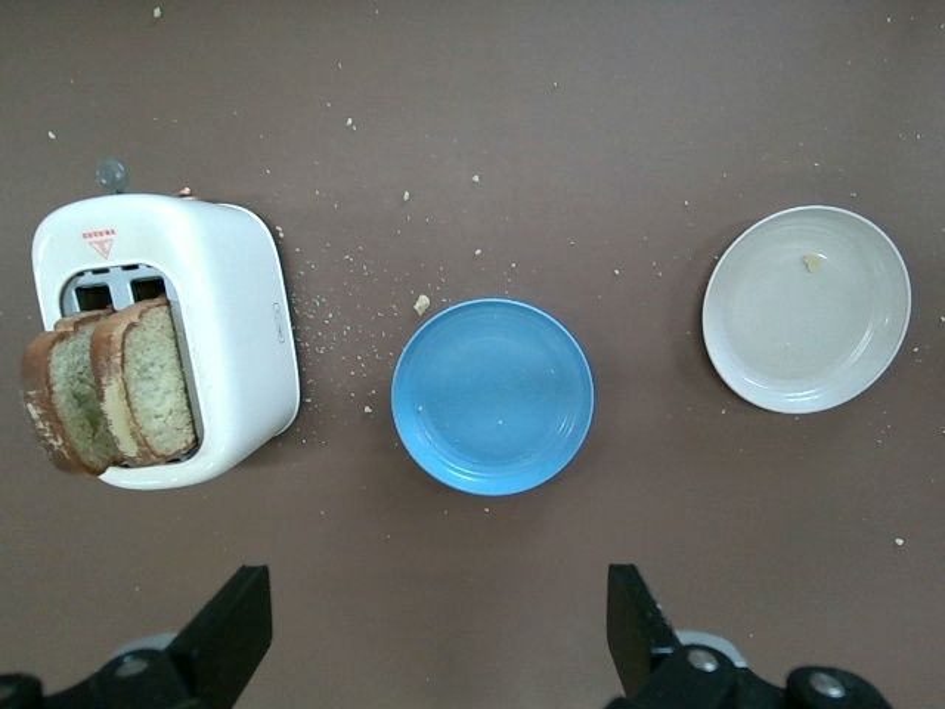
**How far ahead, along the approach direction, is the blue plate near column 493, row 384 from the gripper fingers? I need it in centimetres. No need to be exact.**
41 centimetres

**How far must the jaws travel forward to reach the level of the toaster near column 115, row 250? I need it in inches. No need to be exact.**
10 inches

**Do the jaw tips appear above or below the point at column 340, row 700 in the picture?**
Above

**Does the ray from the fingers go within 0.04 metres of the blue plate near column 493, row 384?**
Yes

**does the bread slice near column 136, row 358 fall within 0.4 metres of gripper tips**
Yes

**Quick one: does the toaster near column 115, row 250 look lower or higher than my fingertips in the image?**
Higher

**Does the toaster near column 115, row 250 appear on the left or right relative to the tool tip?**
Left

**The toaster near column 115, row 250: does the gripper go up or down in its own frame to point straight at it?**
Up

